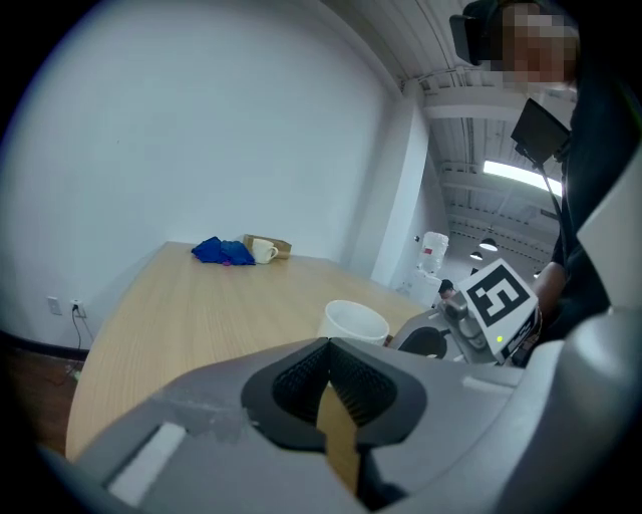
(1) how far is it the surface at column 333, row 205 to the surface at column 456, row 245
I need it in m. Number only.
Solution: 4.238
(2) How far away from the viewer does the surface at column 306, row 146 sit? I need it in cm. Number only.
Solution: 79.3
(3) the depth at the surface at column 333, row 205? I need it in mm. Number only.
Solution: 1058
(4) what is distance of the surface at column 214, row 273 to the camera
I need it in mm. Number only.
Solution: 395
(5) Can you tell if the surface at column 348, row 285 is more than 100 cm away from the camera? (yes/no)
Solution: No.
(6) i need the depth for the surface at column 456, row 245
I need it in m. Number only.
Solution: 3.356
